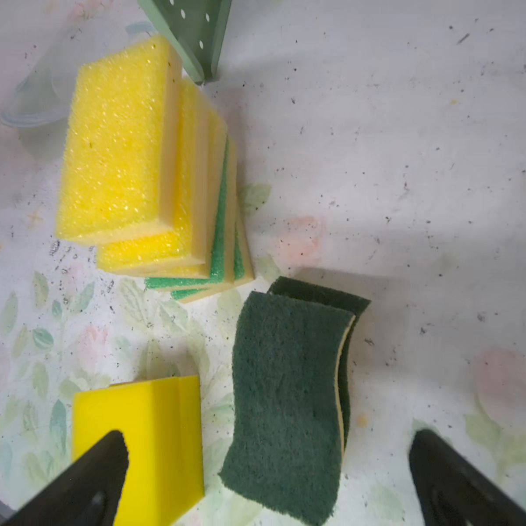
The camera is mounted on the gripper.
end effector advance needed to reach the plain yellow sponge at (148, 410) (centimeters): 7.5
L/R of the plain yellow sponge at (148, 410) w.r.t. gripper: left
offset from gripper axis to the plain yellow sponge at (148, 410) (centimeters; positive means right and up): (-7.6, -7.1)
